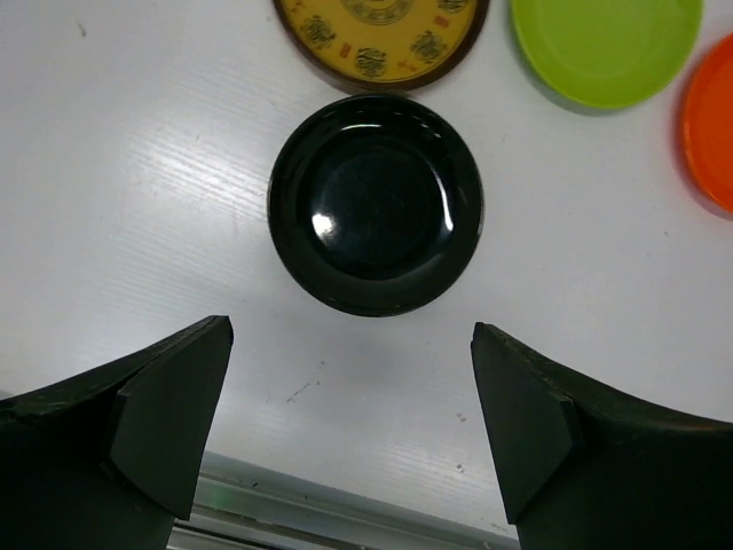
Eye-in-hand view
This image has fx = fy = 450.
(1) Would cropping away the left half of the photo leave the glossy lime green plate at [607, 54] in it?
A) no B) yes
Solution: B)
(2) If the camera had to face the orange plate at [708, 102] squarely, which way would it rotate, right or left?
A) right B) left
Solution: A)
